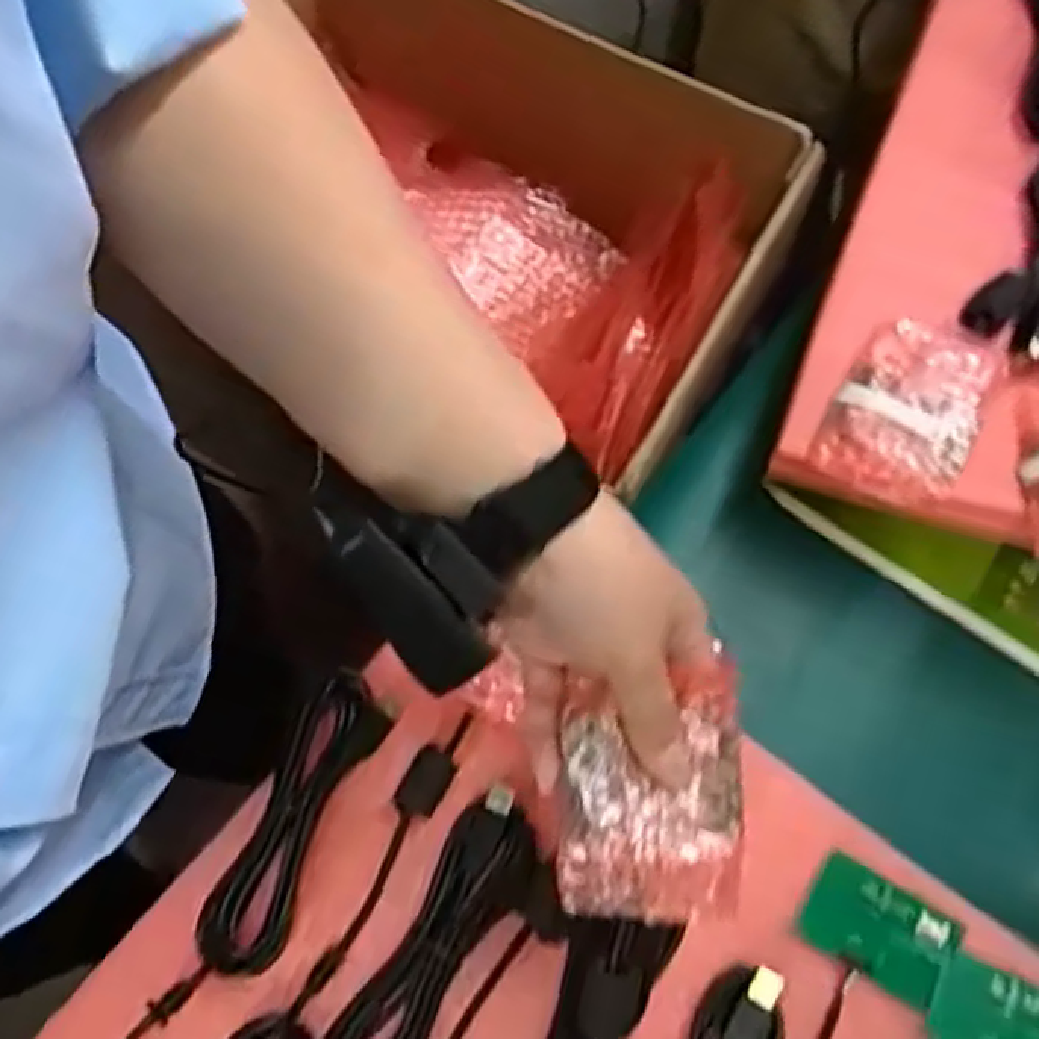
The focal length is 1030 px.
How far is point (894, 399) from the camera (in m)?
0.518
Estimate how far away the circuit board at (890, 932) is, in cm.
48.4
